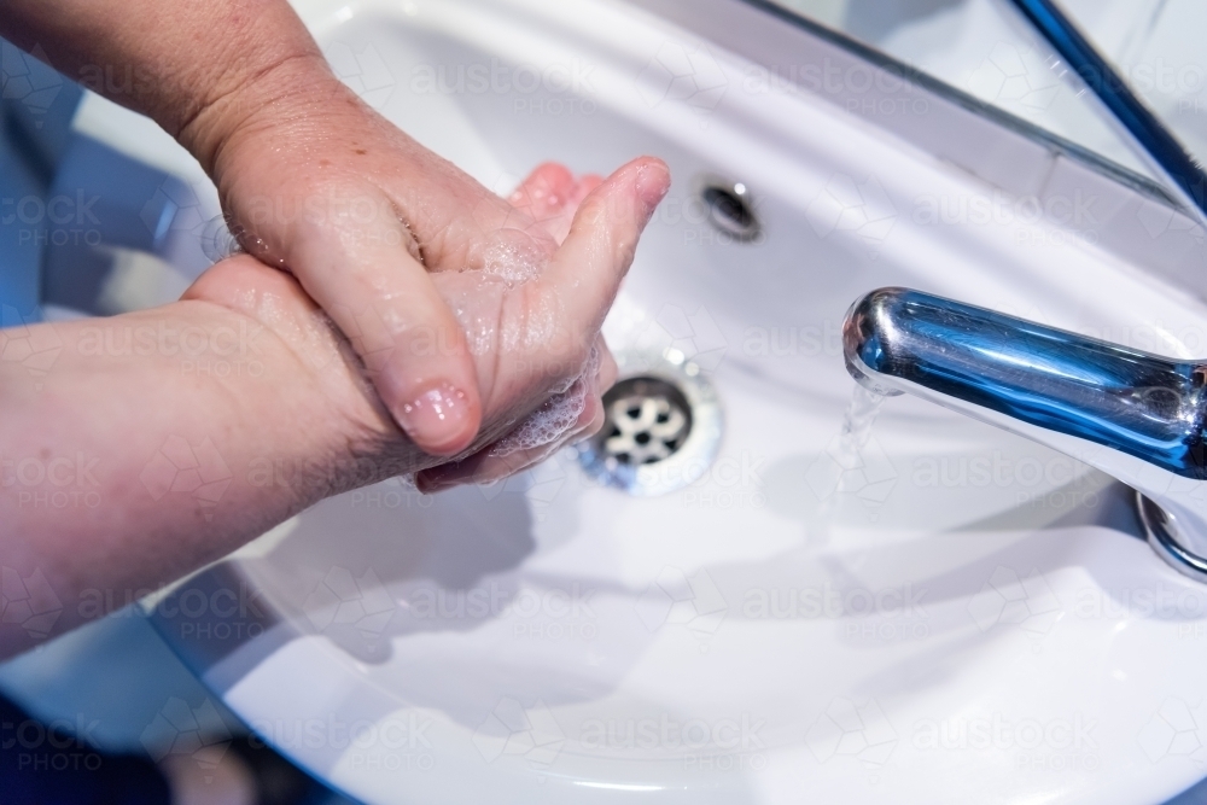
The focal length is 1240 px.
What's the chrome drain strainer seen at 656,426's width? Just about 0.062 m.
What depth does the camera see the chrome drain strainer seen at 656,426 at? Close to 0.536 m.
